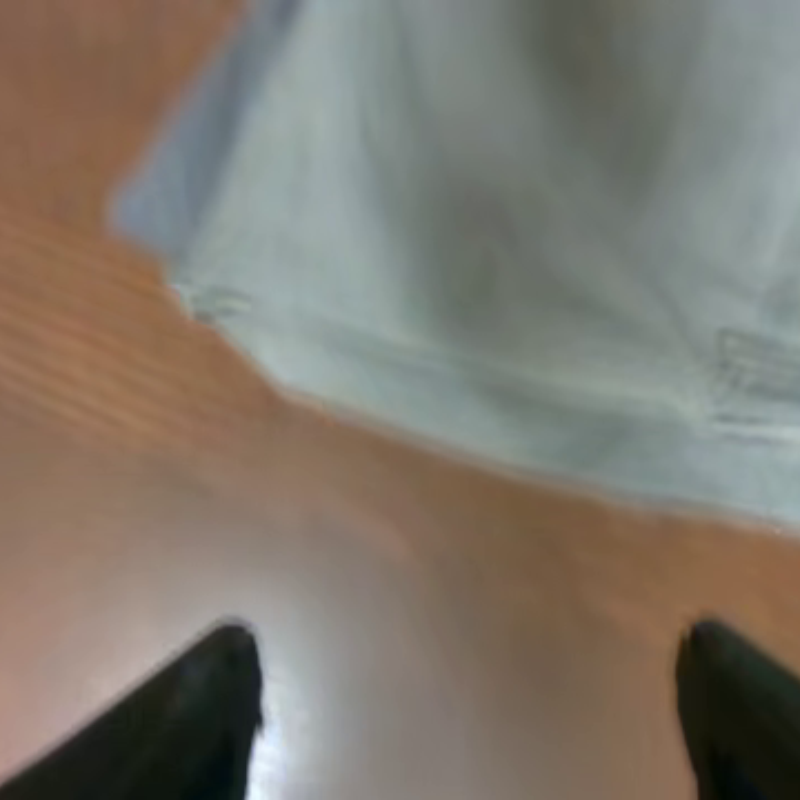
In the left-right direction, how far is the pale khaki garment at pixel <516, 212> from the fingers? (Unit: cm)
1.9 cm right
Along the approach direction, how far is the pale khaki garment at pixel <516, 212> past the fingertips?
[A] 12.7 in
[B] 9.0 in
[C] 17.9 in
B
